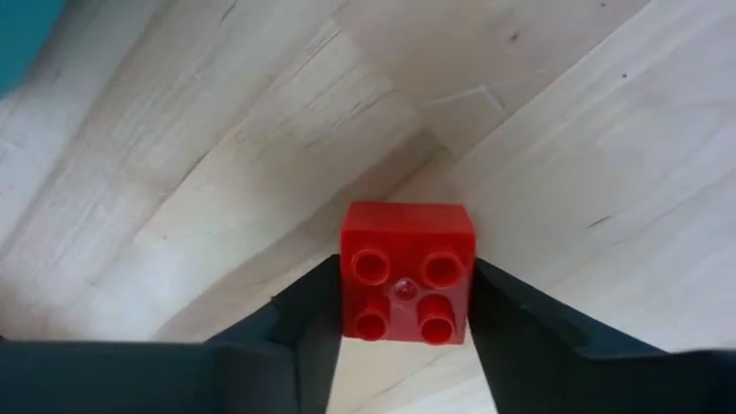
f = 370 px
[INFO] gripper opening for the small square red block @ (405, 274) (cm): 3.1
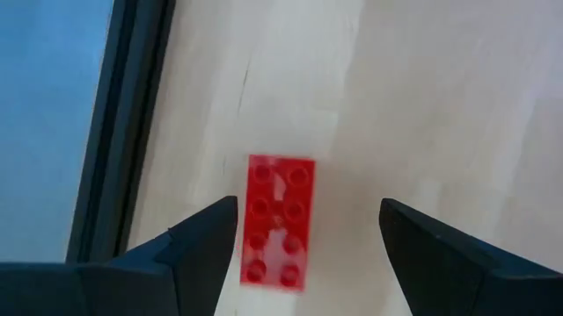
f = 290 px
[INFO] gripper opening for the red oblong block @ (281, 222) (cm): 3.1
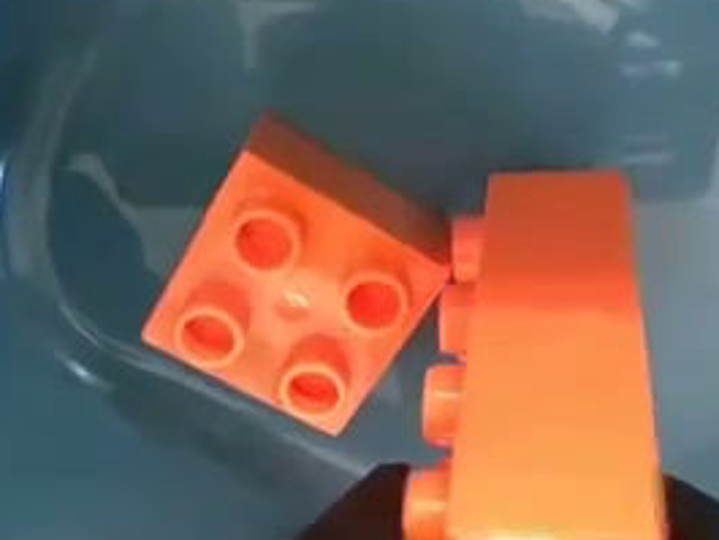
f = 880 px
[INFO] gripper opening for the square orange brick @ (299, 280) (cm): 3.2
